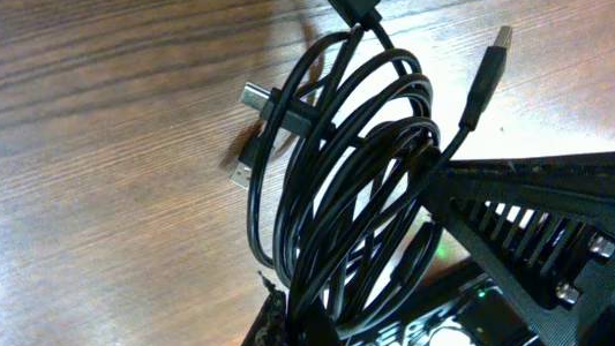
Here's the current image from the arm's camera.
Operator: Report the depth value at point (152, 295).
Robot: 9.7 inches from the camera.
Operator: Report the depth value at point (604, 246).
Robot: 4.4 inches from the camera.
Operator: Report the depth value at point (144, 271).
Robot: 9.1 inches from the camera.
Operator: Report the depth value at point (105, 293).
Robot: 8.9 inches from the camera.
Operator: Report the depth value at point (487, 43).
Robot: 9.7 inches from the camera.
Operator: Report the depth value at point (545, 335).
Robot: 5.0 inches from the camera.
